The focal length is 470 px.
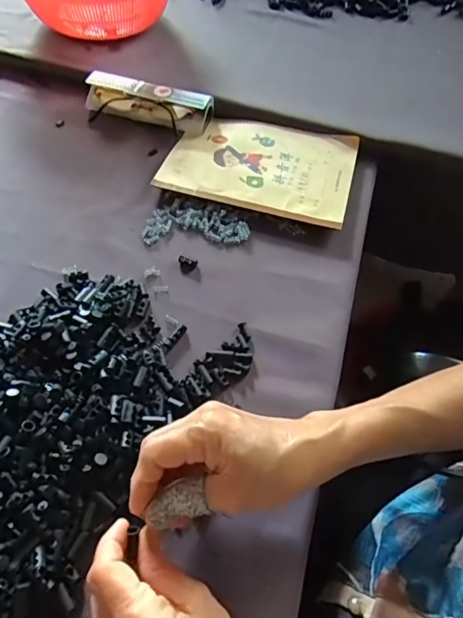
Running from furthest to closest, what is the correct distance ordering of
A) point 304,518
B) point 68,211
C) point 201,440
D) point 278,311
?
1. point 68,211
2. point 278,311
3. point 304,518
4. point 201,440

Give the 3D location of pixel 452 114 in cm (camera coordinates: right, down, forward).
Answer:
(37.5, -33.0, 76.3)

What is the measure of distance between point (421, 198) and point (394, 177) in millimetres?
58

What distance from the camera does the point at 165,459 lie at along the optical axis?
29.8 centimetres

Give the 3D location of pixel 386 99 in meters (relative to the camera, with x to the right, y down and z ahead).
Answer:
(0.252, -0.340, 0.733)

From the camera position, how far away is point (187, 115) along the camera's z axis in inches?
22.54

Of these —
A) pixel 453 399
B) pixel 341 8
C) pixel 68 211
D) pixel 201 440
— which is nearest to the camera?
pixel 201 440

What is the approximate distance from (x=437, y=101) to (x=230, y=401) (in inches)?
24.69

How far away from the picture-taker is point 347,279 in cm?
46.5

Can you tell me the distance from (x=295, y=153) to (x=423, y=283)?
16.01 inches

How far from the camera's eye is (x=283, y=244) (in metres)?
0.489

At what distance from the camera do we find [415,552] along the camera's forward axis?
1.067 feet

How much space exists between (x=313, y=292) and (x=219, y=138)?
0.230 metres

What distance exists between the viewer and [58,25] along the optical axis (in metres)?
0.622

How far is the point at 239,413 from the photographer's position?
31.1cm

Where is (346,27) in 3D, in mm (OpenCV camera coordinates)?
(177, -436, 692)

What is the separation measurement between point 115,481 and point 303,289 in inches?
9.26

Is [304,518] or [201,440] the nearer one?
[201,440]

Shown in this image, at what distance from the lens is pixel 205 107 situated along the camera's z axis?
552 mm

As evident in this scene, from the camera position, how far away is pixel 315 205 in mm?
498

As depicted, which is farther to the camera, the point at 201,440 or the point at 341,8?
the point at 341,8

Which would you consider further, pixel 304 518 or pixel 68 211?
pixel 68 211

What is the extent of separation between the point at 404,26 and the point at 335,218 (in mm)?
417
